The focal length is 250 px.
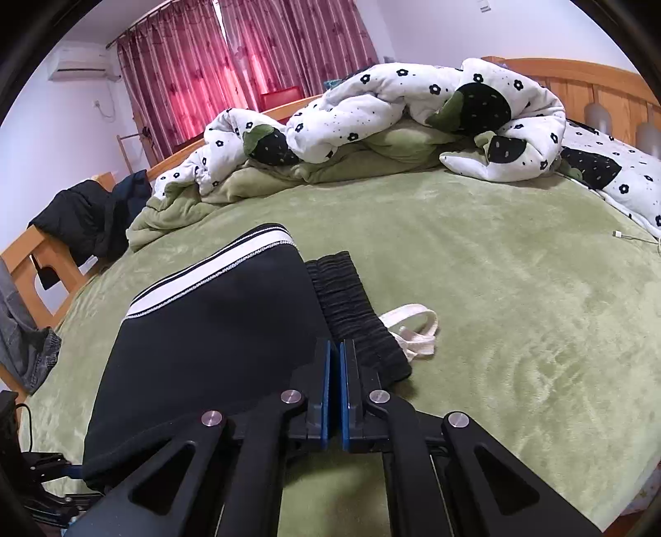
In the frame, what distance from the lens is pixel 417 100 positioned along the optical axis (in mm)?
446

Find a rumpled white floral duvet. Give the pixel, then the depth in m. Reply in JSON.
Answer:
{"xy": [372, 108], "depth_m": 0.479}

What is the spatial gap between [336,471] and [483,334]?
0.162 metres

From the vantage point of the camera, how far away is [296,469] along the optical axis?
0.147 meters

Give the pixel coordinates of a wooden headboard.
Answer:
(578, 78)

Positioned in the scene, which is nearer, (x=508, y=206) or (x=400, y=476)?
(x=400, y=476)

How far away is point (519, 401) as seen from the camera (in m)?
0.135

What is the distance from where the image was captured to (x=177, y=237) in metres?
0.682

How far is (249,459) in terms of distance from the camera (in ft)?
0.167

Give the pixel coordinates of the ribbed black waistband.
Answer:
(351, 314)

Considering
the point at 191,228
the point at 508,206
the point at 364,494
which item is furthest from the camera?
the point at 191,228

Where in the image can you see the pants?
(215, 339)

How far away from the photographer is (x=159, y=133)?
173.0cm

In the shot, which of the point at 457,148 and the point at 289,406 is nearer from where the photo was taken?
the point at 289,406

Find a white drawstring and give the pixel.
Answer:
(411, 335)

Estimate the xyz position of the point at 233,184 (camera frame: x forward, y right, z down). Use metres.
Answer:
(0.681, -0.304, -0.289)

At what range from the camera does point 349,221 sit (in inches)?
16.93

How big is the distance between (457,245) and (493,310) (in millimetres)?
118

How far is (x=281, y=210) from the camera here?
0.559m

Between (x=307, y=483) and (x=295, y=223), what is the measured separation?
1.400ft

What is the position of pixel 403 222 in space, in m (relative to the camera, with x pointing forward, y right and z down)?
(0.380, 0.106, -0.092)

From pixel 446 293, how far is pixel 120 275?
3.015ft
